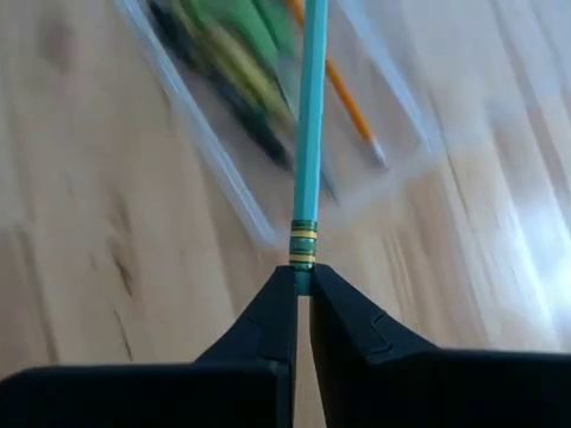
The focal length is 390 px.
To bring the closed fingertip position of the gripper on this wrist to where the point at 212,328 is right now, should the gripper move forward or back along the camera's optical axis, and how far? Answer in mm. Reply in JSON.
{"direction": "forward", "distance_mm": 100}

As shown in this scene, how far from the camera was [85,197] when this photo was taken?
0.20 meters

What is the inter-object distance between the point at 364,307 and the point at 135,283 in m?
0.16

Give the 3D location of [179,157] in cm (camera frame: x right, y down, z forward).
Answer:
(-6.2, -3.3, 22.1)

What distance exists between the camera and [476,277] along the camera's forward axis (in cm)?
27.5

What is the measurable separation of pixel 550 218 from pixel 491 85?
0.11 m

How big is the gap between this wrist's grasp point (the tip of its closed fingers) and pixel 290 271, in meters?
0.01

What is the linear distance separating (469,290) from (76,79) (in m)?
0.28

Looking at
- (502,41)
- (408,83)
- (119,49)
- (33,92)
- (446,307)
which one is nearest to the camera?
(33,92)

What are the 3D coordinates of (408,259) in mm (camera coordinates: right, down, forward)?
(81, 30, 259)

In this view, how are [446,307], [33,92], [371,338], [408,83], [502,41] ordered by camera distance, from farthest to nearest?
[502,41] → [408,83] → [446,307] → [33,92] → [371,338]

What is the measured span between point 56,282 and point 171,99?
0.12 m

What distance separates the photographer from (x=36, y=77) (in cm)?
20.3

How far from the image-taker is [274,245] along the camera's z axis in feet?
0.76

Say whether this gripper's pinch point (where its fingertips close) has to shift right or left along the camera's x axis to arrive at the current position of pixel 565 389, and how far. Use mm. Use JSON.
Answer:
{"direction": "right", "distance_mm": 22}

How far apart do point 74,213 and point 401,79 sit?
0.775ft

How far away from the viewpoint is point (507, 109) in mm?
315

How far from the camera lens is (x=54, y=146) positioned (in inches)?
7.86

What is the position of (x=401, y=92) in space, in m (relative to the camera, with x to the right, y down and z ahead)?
(0.083, -0.088, 0.284)

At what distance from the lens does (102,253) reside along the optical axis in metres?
0.20

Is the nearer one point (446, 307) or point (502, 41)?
point (446, 307)

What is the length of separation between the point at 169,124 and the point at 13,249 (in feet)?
0.34

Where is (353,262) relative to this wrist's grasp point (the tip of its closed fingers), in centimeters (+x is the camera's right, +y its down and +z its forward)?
(3.9, 1.1, 13.7)

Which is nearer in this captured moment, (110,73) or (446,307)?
(110,73)

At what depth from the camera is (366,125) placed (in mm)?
268

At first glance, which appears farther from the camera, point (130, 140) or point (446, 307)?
point (446, 307)

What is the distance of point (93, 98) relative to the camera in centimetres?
21.1
